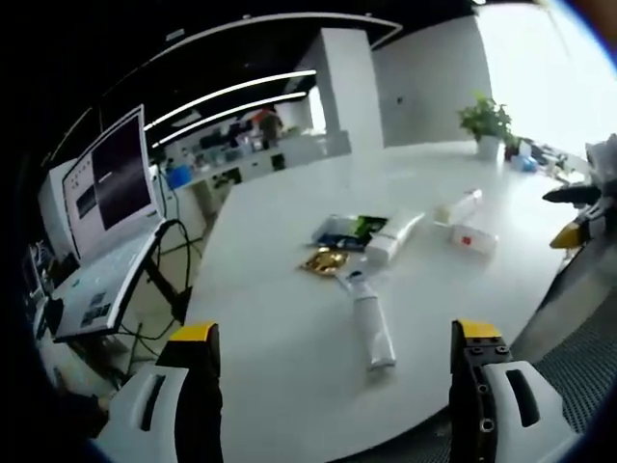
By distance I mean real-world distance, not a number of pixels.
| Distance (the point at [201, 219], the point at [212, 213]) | 16.8 inches. |
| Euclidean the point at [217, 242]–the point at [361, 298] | 15.9 inches. |
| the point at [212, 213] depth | 107.4 inches. |
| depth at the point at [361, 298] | 8.5 inches. |
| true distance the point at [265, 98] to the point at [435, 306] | 189.6 inches. |
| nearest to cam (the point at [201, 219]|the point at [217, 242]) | The point at [217, 242]. |
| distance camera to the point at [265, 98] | 140.7 inches. |
